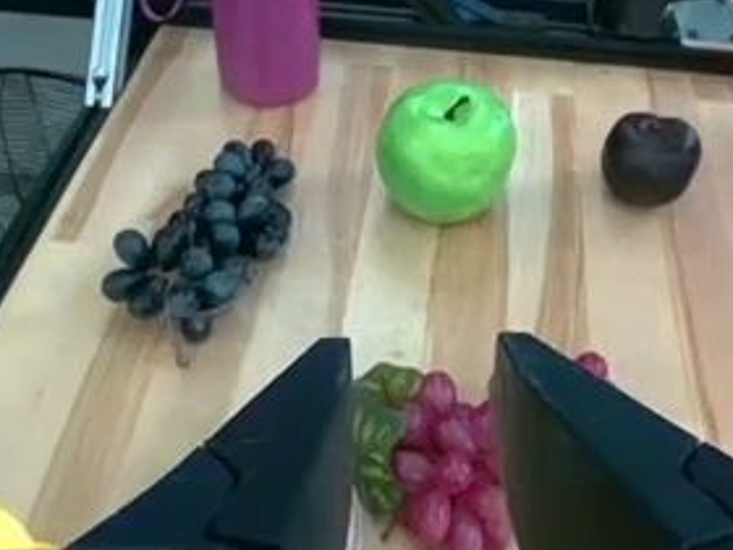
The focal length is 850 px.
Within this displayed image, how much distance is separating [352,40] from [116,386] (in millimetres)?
340

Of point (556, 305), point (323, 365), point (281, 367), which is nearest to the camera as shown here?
point (323, 365)

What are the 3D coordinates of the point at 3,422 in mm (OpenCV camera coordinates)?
(-175, 71, 412)

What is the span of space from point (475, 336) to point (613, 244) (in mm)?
113

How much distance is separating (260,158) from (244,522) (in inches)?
18.04

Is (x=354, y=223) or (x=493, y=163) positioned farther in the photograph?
(x=354, y=223)

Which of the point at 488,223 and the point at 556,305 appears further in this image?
the point at 488,223

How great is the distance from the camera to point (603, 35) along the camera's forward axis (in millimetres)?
635

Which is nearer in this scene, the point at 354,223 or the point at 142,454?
the point at 142,454

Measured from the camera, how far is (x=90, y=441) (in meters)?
0.407

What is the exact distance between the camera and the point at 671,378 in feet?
1.445

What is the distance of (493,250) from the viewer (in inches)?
19.64

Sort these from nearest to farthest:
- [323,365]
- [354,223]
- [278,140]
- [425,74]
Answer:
[323,365] < [354,223] < [278,140] < [425,74]

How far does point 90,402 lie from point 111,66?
267 mm

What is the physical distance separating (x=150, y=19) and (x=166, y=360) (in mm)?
310

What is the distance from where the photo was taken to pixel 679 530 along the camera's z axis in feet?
0.206

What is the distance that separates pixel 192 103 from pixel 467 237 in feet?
0.720

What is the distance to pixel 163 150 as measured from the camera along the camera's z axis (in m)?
0.553

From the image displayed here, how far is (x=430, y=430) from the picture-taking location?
14.62 inches

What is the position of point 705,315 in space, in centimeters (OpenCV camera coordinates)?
(18.6, 2.2, 47.0)

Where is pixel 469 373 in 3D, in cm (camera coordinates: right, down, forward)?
(5.3, 4.9, 44.0)

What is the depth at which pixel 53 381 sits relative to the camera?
42.9cm

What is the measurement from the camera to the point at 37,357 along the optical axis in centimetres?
43.9
